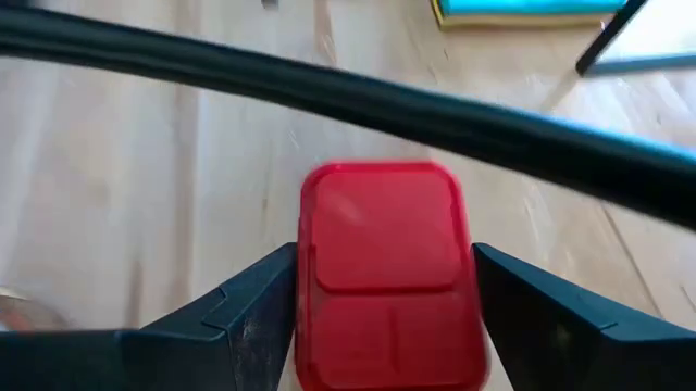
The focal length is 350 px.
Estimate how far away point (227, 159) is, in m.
0.196
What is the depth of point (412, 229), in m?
0.096
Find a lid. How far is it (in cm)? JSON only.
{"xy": [317, 273], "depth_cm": 9.1}
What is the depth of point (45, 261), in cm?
16.9
